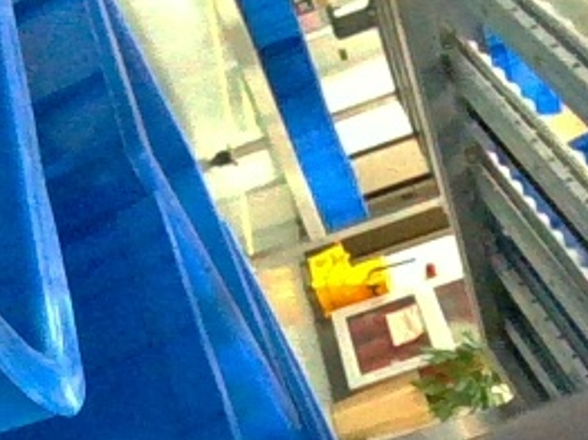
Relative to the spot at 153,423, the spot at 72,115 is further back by 23 cm.
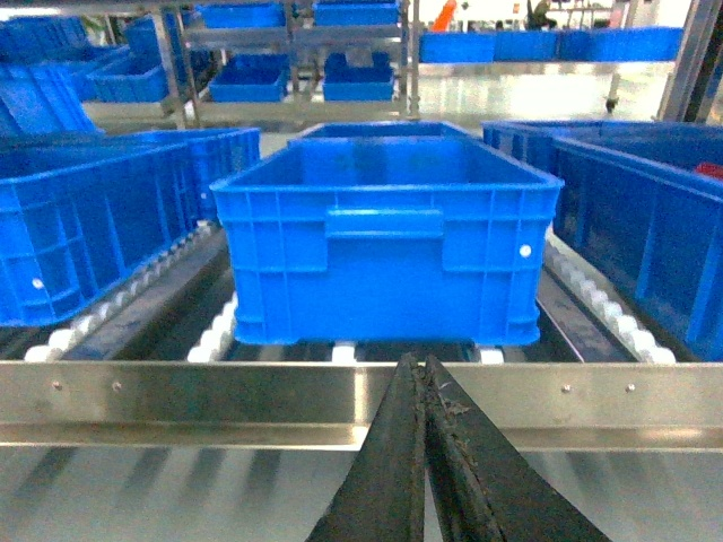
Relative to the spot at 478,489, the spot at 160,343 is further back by 48 cm.
